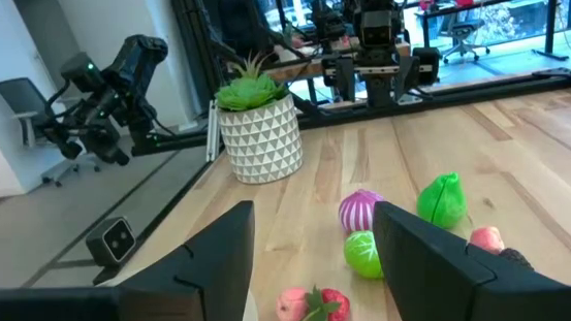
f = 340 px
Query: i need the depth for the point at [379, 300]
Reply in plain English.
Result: Relative to the camera, the point at [379, 300] sits at a depth of 31 cm.
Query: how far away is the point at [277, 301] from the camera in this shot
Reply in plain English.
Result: Relative to the camera, the point at [277, 301] sits at a depth of 31 cm.
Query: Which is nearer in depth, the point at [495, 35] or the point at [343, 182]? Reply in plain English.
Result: Of the point at [495, 35] and the point at [343, 182], the shallower in depth is the point at [343, 182].
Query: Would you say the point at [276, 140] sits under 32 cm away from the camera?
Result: no
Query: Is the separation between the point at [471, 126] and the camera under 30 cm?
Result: no
